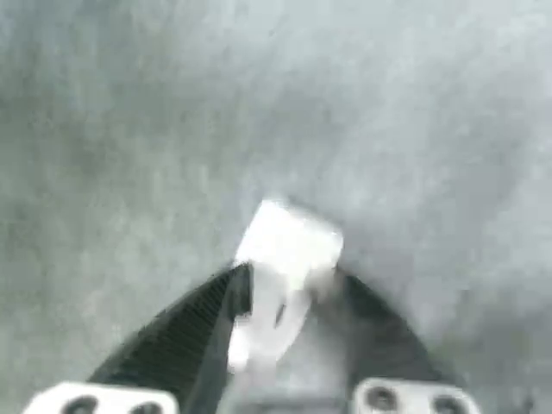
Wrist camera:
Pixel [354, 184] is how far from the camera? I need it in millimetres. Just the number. 148
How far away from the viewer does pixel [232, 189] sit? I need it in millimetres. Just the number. 144
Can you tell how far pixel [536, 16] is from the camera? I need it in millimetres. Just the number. 148
